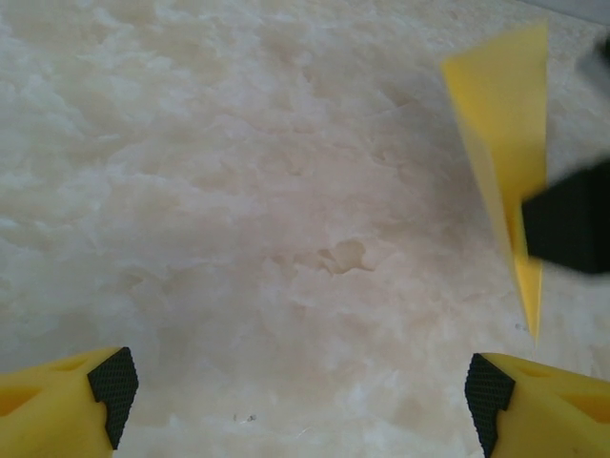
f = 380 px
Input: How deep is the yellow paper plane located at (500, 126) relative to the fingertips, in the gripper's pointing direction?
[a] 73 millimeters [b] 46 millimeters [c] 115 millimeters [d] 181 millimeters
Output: d
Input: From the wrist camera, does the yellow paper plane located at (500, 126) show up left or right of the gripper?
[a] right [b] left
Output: a
